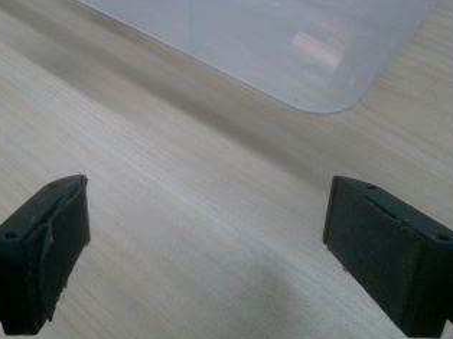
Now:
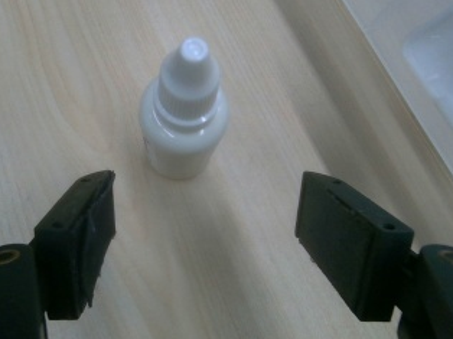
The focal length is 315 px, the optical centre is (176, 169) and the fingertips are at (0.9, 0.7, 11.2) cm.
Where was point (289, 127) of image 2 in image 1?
[6, 57]
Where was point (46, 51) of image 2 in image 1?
out of view
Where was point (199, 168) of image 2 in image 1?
out of view
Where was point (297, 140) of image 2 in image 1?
[13, 61]
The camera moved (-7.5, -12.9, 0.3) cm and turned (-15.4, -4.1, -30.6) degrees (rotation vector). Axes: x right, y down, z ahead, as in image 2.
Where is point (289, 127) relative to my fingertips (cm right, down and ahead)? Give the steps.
Same point in image 1: (6, 57)
Lens distortion: small
Corrected for the turn = (6, 57) rotated by (15.4, 4.1, 30.6) degrees = (121, -124)
Parallax in y = -124 - 127 = -251 px
Pixels from centre = -124 - 169 = -293 px
Depth = (focal length * move down - pixels from centre * move ahead) / parallax = (315 * (-12.9) - (-293) * 0.3) / (-251) = (-4063.5 - (-87.9)) / (-251) = -3975.6 / (-251) = 15.8 cm
Right of the camera = (x - centre x) * depth / focal length = (289 - 176) * 15.8 / 315 = 5.7 cm
Down from the camera = (y - centre y) * depth / focal length = (127 - 169) * 15.8 / 315 = -2.1 cm
Offset = (right, down, depth) - fingertips = (5.7, -2.1, 15.8) - (0.9, 0.7, 11.2) = (4.8, -2.8, 4.6) cm
Between the fingers? no
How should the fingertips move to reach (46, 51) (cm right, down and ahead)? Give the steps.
Same point in image 1: out of view, so can't triangulate
Depth by eye ~ 15.9 cm
Right of the camera = (x - centre x) * depth / focal length = (46 - 176) * 15.9 / 315 = -6.6 cm
Down from the camera = (y - centre y) * depth / focal length = (51 - 169) * 15.9 / 315 = -6.0 cm
Offset = (right, down, depth) - fingertips = (-6.6, -6.0, 15.9) - (0.9, 0.7, 11.2) = (-7.5, -6.7, 4.7) cm
Between the fingers? no
